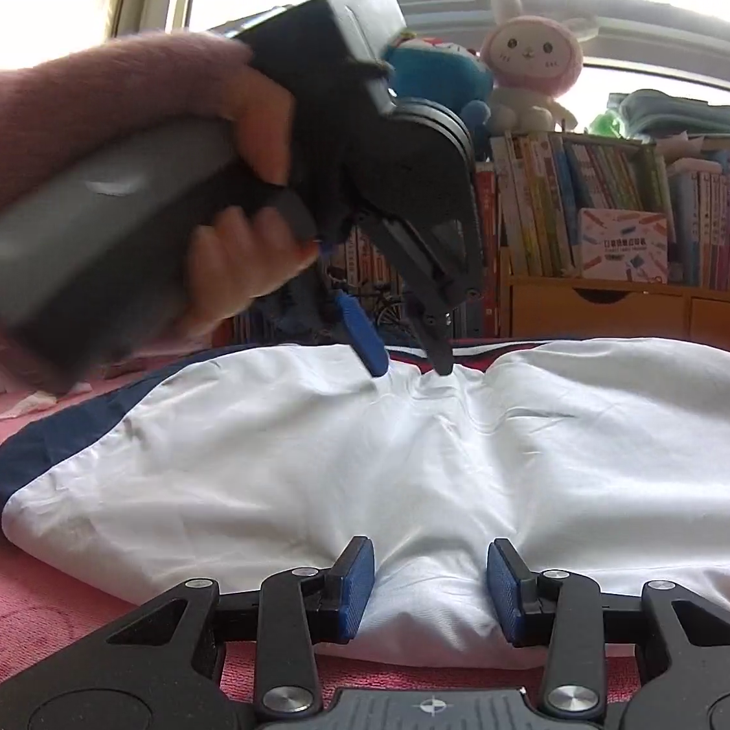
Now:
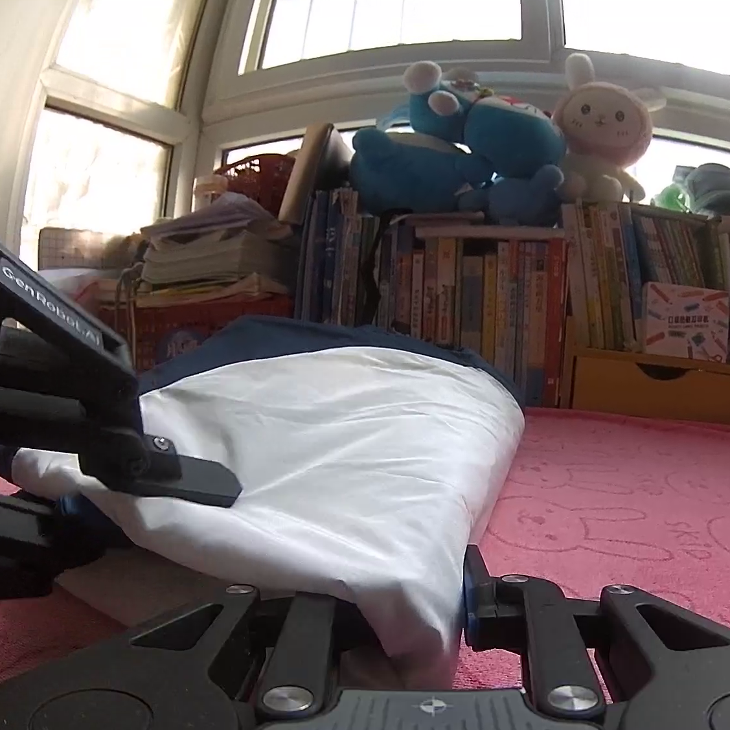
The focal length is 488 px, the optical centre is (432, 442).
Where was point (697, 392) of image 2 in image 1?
[639, 314]
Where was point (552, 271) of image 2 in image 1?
[483, 203]
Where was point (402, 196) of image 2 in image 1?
hidden
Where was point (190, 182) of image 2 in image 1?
hidden
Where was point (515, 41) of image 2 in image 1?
out of view
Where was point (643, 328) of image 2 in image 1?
[580, 254]
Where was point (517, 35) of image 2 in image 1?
out of view
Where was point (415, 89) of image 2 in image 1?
hidden
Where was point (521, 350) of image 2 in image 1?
hidden
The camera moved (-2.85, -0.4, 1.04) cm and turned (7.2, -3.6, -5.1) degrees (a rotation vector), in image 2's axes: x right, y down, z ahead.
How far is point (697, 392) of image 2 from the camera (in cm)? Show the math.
In image 1: (639, 314)
Lens distortion: too large to triangulate
Depth by eye ≈ 54.8 cm
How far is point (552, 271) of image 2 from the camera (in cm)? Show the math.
In image 1: (483, 203)
Lens distortion: too large to triangulate
Depth by eye ≈ 57.7 cm
